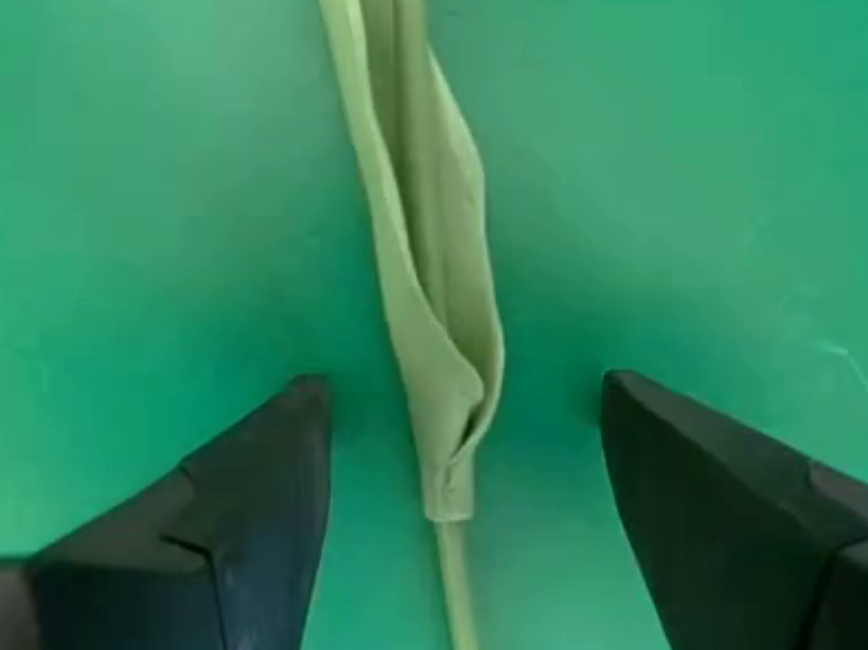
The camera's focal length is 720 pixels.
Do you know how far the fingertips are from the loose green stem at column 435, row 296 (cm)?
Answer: 1.9 cm away.
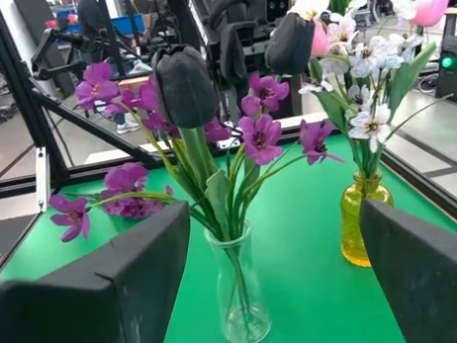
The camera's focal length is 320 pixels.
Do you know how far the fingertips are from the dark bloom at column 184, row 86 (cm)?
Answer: 8.7 cm away.
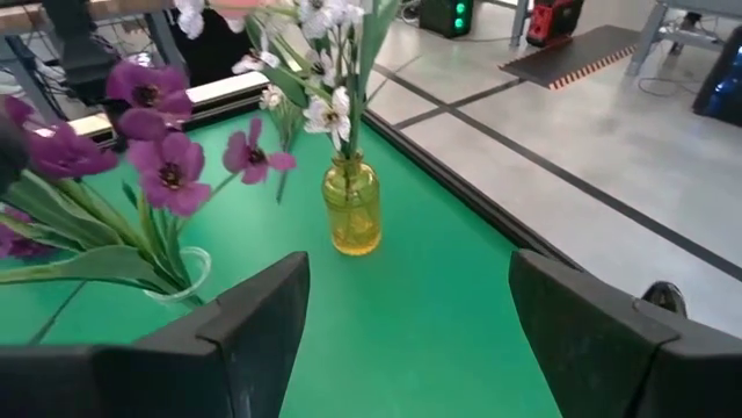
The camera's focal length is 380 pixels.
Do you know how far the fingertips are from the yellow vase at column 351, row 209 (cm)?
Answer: 30.6 cm away.
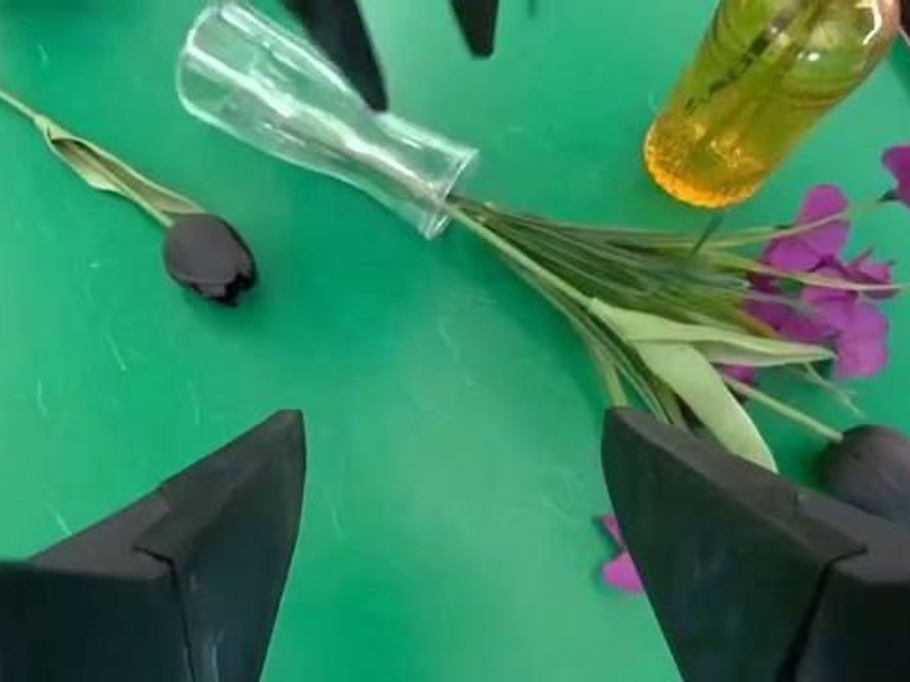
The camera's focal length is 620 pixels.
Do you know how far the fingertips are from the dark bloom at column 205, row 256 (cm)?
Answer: 19.1 cm away.
